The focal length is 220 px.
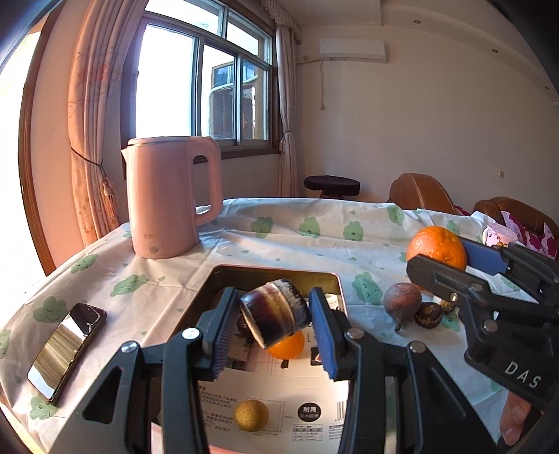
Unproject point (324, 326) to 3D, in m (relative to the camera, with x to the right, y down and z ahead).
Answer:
(0.022, 0.037, 0.084)

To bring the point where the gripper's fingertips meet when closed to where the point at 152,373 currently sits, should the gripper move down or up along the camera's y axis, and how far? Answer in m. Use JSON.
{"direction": "down", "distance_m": 0.017}

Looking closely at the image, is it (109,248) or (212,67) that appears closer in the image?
(109,248)

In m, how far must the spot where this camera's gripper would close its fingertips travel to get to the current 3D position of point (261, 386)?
0.096

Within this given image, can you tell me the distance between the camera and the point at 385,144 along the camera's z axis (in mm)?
2036

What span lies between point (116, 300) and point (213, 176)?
10.37 inches

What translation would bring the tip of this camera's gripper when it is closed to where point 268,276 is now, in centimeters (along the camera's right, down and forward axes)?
(-0.6, 1.0, 12.1)

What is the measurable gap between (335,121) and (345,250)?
2375 mm

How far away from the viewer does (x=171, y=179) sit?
0.318 m

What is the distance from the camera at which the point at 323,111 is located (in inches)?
86.12

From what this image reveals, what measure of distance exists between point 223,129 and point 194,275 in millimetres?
1647

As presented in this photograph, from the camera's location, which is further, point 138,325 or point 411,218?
point 411,218

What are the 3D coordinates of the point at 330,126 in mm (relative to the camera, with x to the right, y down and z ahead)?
(682, -1341, 2231)

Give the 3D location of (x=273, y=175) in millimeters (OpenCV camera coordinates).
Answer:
(3, -699, 2279)

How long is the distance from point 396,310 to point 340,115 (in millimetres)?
2550

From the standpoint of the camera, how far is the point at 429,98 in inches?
60.85

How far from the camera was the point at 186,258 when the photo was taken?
35.2 centimetres

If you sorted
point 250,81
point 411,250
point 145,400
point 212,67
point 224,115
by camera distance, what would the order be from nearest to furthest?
1. point 145,400
2. point 411,250
3. point 212,67
4. point 224,115
5. point 250,81

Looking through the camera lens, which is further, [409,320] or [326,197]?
[326,197]

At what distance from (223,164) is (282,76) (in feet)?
4.286

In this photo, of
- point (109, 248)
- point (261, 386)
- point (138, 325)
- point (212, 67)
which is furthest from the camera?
point (212, 67)

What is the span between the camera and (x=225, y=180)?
1.593 m

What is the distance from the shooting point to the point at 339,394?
13.9 centimetres

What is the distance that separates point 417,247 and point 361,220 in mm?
333

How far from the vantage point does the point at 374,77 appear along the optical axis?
5.718 feet

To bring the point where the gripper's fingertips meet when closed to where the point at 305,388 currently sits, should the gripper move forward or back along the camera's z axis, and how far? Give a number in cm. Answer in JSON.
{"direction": "forward", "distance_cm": 1.9}

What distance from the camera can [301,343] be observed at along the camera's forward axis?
6.88 inches
